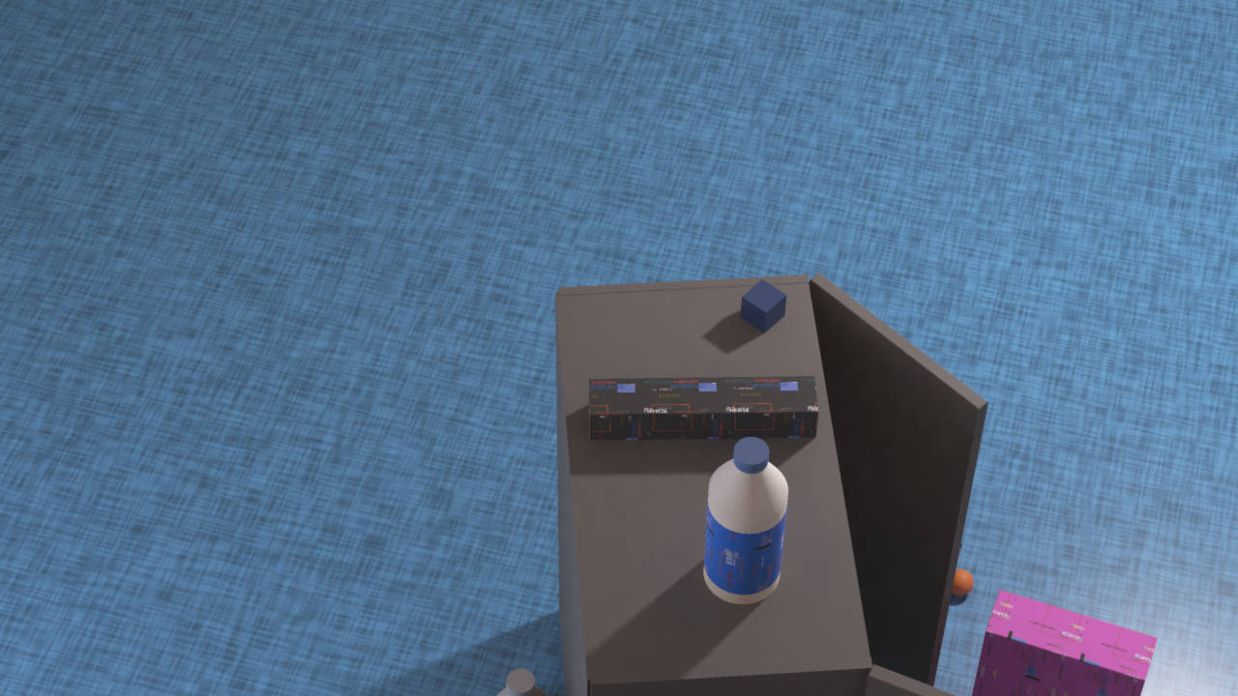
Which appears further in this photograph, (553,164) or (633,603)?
(553,164)

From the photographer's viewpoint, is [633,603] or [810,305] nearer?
[633,603]

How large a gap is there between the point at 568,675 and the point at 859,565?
336 mm

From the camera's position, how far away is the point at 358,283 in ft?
10.89

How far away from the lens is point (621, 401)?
2.43m

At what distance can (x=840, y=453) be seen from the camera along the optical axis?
2721mm

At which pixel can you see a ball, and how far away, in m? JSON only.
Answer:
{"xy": [962, 583], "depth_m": 2.999}

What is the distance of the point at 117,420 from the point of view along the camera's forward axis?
10.412 feet

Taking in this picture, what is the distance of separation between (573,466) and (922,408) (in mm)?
365

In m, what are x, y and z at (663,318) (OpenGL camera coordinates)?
(0.044, 0.029, -2.547)

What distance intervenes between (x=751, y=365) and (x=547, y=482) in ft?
2.17

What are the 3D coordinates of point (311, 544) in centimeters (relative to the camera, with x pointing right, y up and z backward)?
(-36.1, -23.1, -305.8)

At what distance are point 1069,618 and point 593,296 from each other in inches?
24.42

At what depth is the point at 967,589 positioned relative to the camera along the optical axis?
3.00 m

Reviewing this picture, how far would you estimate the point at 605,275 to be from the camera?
333.2 cm

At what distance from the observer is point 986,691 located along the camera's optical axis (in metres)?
2.80

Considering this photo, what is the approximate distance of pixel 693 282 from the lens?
257.6cm

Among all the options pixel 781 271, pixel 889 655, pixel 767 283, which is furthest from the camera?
pixel 781 271

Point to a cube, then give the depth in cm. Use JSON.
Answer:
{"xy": [763, 305], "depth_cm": 251.8}
